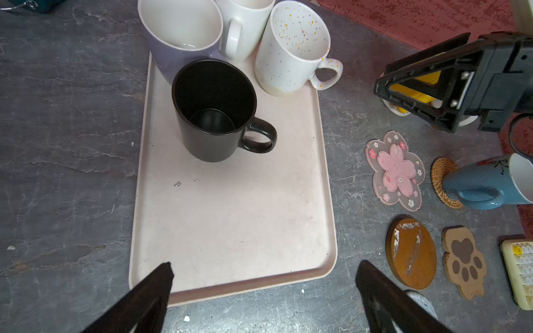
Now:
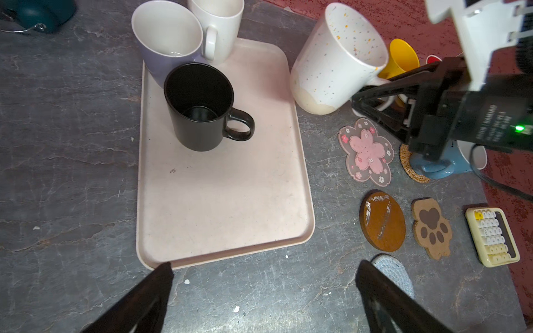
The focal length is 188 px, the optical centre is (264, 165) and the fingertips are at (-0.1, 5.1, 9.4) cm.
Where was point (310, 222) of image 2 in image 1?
[331, 251]
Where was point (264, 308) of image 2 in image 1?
out of view
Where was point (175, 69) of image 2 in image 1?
[188, 65]
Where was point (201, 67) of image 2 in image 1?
[218, 65]
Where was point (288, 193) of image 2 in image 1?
[307, 216]
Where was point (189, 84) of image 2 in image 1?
[202, 83]
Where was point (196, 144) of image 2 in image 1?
[205, 154]
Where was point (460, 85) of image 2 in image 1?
out of view
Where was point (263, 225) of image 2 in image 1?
[277, 253]
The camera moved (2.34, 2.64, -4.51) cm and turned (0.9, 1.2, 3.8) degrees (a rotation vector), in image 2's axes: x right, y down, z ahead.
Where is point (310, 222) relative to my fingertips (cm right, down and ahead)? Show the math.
In image 1: (331, 251)
Lens distortion: small
Without the rotation = (331, 251) rotated by (-0.9, -1.2, -3.8) degrees = (333, 249)
Parallax in y = 249 - 222 = 27 px
Pixels from centre = 249 - 165 = 84 px
Depth = (focal length * move down - pixels from centre * move ahead) / parallax = (188 * 2.64 - 84 * (-4.51)) / 27 = (496.32 - (-378.84)) / 27 = 875.16 / 27 = 32.4 cm
Right of the camera ~ 7.9 cm
Down from the camera ~ 9.2 cm
Offset = (right, down, depth) - fingertips = (7.9, 9.2, 32.4) - (-0.1, 5.1, 9.4) = (8.0, 4.1, 23.0) cm
Would the fingertips close on that exact spot? no
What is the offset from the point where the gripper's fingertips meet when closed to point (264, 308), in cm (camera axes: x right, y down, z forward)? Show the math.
In image 1: out of view, so can't triangulate
Depth by eye ~ 28.1 cm
Right of the camera ~ 0.1 cm
Down from the camera ~ 20.1 cm
Offset = (right, down, depth) - fingertips = (0.1, 20.1, 28.1) - (-0.1, 5.1, 9.4) = (0.2, 15.0, 18.7) cm
Would the fingertips close on that exact spot? no
